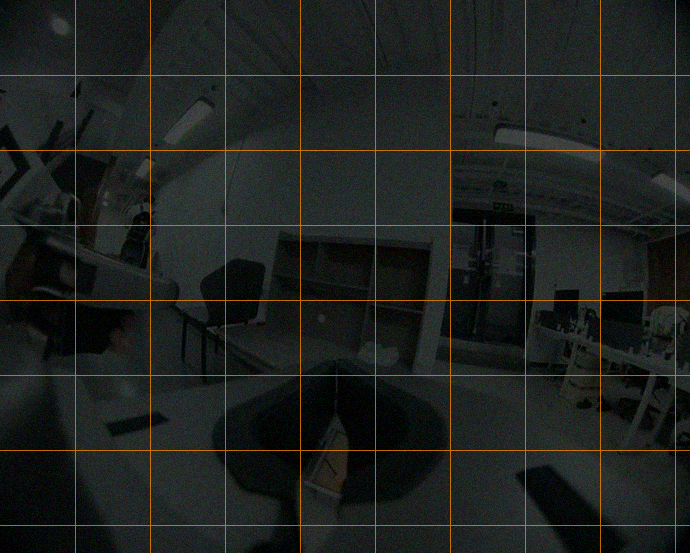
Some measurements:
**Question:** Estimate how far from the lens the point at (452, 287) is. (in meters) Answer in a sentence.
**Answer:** The point at (452, 287) sits about 3.14m away.

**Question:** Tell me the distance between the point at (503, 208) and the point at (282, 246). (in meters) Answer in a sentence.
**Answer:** It comes to 3.06m.

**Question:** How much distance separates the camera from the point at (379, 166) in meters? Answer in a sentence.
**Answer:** The depth is 1.02m.

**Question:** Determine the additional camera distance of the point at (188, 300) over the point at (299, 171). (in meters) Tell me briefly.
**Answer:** by 0.59m

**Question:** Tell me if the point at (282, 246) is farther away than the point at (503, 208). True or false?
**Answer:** False

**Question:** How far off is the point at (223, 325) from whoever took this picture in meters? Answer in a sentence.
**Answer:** It's roughly 1.10m from the lens.

